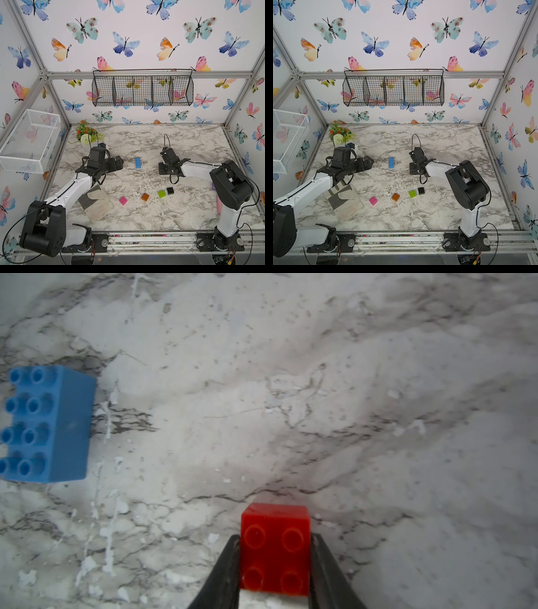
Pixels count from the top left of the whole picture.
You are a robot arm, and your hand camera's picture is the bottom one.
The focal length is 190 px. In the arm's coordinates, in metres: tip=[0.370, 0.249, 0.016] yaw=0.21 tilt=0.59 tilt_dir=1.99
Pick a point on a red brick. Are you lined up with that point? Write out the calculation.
Red brick: at (275, 548)
Where the gripper would land: (271, 547)
Offset right in the picture ≈ 0.004 m
Offset up in the picture ≈ 0.004 m
Picture right, in the arm's axes = (cos(yaw), sin(yaw)) = (cos(0.21), sin(0.21)) = (0.978, 0.208)
Picture up, in the arm's axes = (-sin(yaw), cos(yaw)) = (-0.208, 0.978)
Move = offset right * picture right + offset up * picture up = 0.004 * (0.978, 0.208) + 0.004 * (-0.208, 0.978) = (0.003, 0.005) m
New position = tip + move = (0.370, 0.249) + (0.003, 0.005) = (0.373, 0.254) m
Length of the move = sqrt(0.003^2 + 0.005^2) = 0.006 m
Lined up (within 0.02 m)? 0.006 < 0.02, so yes
